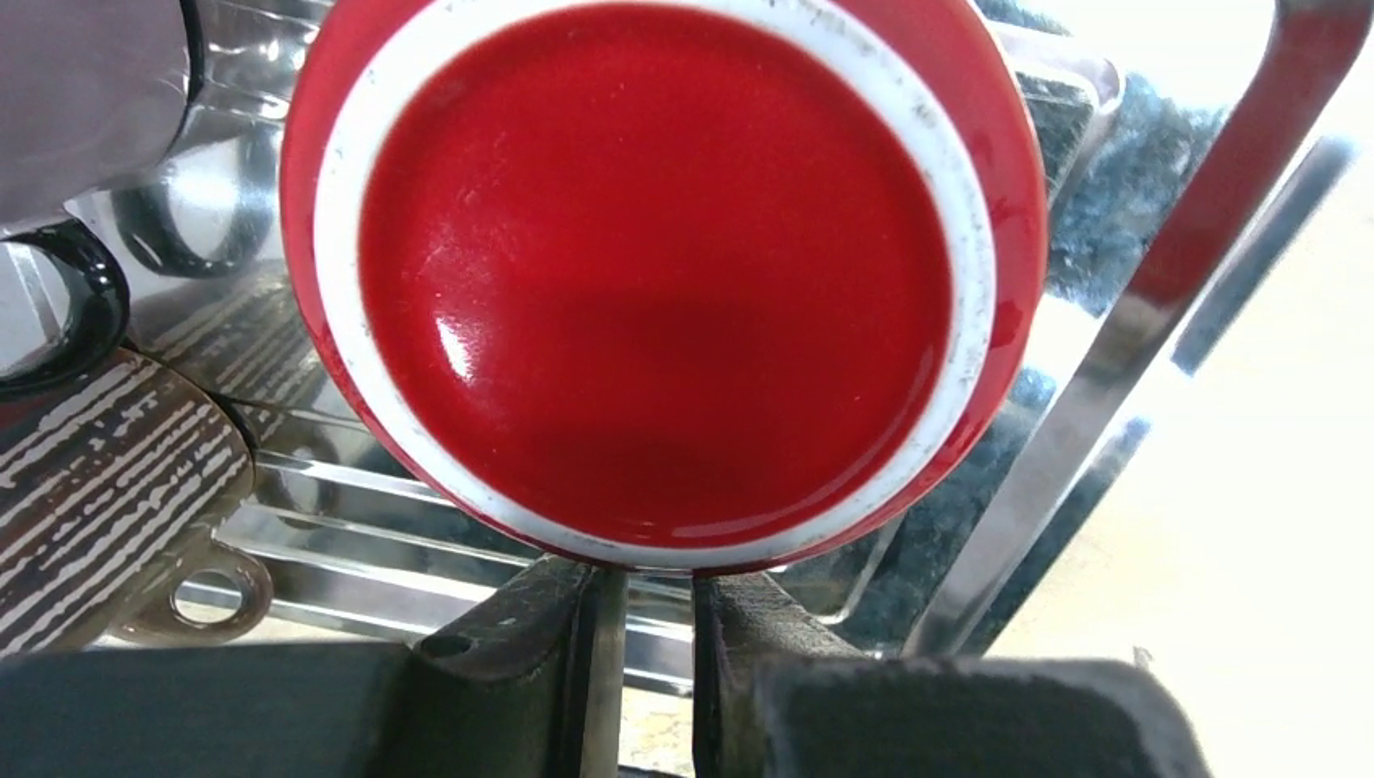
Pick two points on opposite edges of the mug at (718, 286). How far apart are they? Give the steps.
Actual size ≈ 8.7 cm
Opposite edges: (294, 286), (1041, 286)
Size in pixels = 1041 - 294 = 747 px
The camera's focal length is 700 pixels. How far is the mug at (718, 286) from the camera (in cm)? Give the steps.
Distance from the camera = focal length * actual size / size in pixels = 700 * 8.7 / 747 = 8.2 cm
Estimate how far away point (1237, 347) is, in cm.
16.5
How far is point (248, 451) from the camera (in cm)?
20.6
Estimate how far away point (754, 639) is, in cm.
7.5
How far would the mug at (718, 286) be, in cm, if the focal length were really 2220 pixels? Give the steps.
Distance from the camera = focal length * actual size / size in pixels = 2220 * 8.7 / 747 = 25.9 cm
